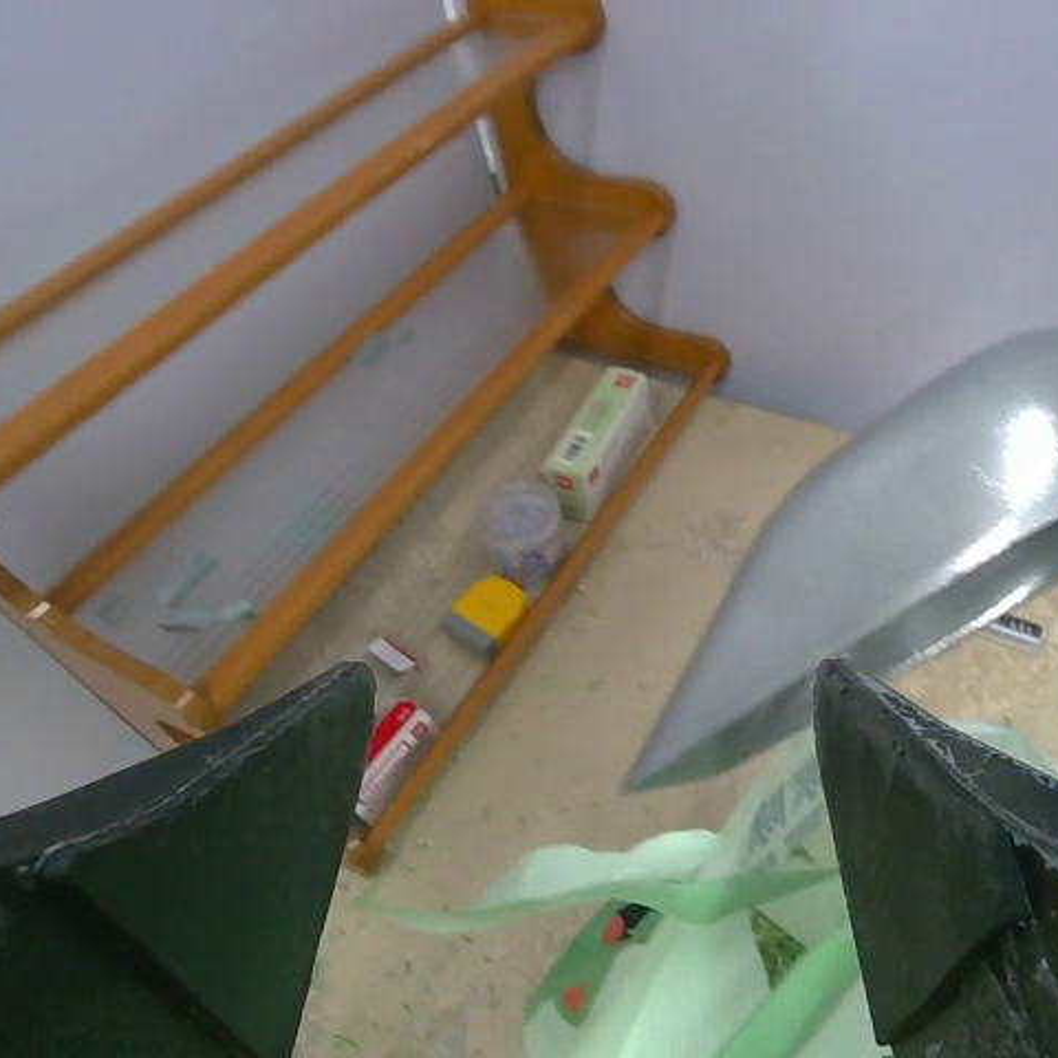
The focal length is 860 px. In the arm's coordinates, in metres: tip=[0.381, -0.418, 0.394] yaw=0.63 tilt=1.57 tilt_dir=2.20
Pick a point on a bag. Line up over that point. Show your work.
Bag: pixel (719, 953)
Spot straight below the gripper: (660, 902)
Error right in the image ≈ 0.014 m
Error up in the image ≈ -0.011 m
Image right, in the arm's axes = (cos(yaw), sin(yaw)) = (cos(0.63), sin(0.63)) = (0.808, 0.589)
Image up, in the arm's axes = (-sin(yaw), cos(yaw)) = (-0.589, 0.808)
Move = error right × image right + error up × image up = 0.014 × (0.808, 0.589) + (-0.011) × (-0.589, 0.808) = (0.018, -0.001) m
New position = tip + move = (0.381, -0.418) + (0.018, -0.001) = (0.399, -0.419) m
Length of the move = √(0.018² + (-0.001)²) = 0.018 m
Lined up already (within 0.02 m)? 0.018 < 0.02, so yes
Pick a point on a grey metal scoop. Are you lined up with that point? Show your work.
Grey metal scoop: pixel (1056, 439)
Spot straight below the gripper: (660, 902)
Error right in the image ≈ 0.082 m
Error up in the image ≈ 0.026 m
Image right, in the arm's axes = (cos(yaw), sin(yaw)) = (cos(0.63), sin(0.63)) = (0.808, 0.589)
Image up, in the arm's axes = (-sin(yaw), cos(yaw)) = (-0.589, 0.808)
Move = error right × image right + error up × image up = 0.082 × (0.808, 0.589) + 0.026 × (-0.589, 0.808) = (0.051, 0.069) m
New position = tip + move = (0.381, -0.418) + (0.051, 0.069) = (0.432, -0.349) m
Length of the move = √(0.051² + 0.069²) = 0.086 m
Lined up (within 0.02 m)? 0.086 ≥ 0.02, so no
